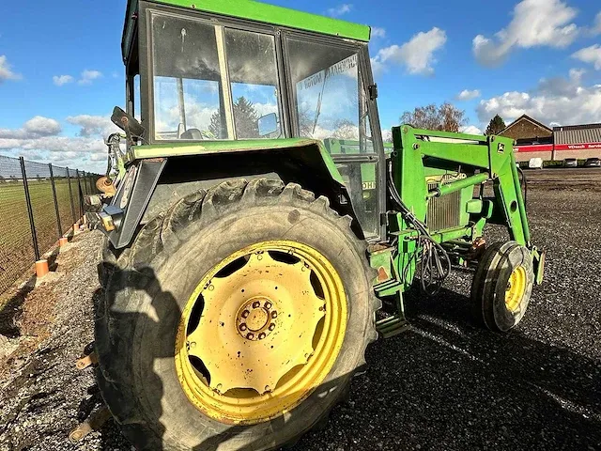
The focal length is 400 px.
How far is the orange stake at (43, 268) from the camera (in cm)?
626.2
